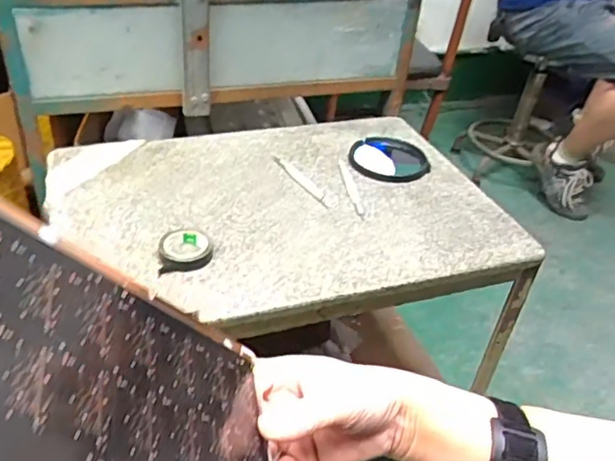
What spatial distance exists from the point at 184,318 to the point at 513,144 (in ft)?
6.229

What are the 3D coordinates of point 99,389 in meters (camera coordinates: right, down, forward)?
(-0.083, 0.063, 0.221)

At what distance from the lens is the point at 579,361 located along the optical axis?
4.332 ft

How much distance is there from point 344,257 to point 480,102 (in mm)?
2159

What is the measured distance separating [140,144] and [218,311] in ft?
1.202

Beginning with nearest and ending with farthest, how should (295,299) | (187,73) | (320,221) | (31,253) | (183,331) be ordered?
(31,253) → (183,331) → (295,299) → (320,221) → (187,73)

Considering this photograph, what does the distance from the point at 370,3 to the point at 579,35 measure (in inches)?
40.08

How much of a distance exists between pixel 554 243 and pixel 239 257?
132.5cm

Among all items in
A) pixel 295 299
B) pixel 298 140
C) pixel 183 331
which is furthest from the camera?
pixel 298 140

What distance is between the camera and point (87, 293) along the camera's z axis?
23.9cm

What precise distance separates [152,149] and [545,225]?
1.396 metres

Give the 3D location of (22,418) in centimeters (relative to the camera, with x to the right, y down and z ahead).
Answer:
(-9.5, 6.3, 18.5)

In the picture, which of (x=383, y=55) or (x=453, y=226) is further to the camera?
(x=383, y=55)

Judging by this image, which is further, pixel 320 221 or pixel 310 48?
pixel 310 48

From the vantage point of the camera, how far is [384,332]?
1.075m

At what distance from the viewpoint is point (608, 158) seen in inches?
86.73

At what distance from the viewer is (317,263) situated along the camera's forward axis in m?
0.693

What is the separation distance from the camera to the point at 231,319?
613mm

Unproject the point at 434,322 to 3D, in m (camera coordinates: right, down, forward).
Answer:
(0.284, 0.207, 1.290)

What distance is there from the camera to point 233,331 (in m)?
0.628

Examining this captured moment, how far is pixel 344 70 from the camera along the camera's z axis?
0.995 m

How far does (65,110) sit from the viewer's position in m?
0.835
